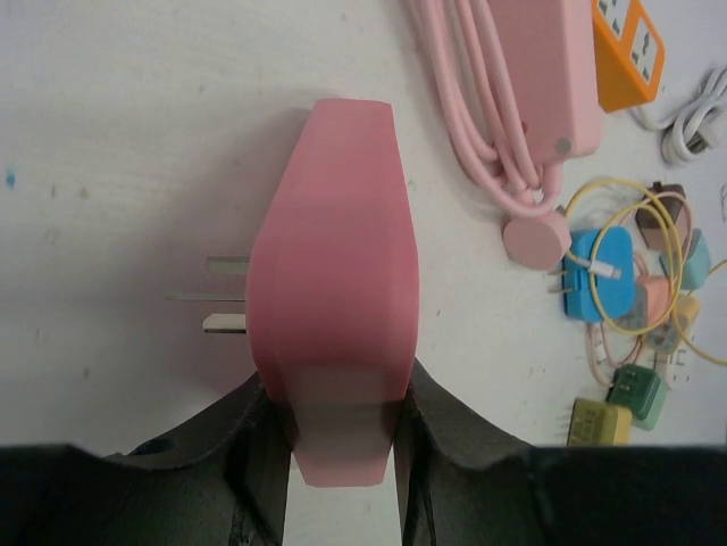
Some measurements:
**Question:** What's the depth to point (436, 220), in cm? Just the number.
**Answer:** 23.5

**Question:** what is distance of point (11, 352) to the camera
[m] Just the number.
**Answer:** 0.132

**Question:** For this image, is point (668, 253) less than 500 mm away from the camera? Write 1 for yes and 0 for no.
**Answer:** 1

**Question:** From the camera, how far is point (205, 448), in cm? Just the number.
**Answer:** 7.0

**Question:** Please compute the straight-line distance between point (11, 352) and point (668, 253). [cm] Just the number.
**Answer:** 41.8

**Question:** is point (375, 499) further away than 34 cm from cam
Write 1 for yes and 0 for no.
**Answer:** 0

